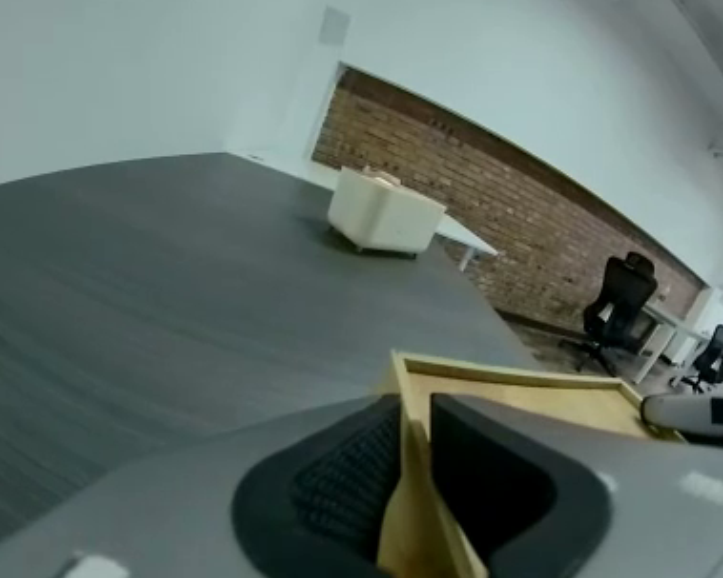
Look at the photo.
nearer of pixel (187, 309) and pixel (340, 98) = pixel (187, 309)
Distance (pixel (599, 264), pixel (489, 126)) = 181 centimetres
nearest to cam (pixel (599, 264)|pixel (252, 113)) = pixel (252, 113)
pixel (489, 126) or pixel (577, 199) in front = pixel (489, 126)
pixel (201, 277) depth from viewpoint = 28 centimetres
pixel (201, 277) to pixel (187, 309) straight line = 6 centimetres
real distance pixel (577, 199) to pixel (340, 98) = 206 centimetres
